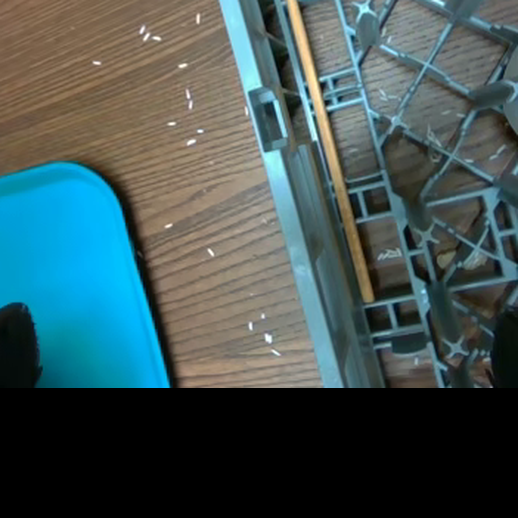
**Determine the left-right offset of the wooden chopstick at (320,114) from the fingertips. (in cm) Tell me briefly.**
3.4 centimeters right, more or less.

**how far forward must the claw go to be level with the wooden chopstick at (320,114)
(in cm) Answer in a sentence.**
That'd be 20.5 centimeters.

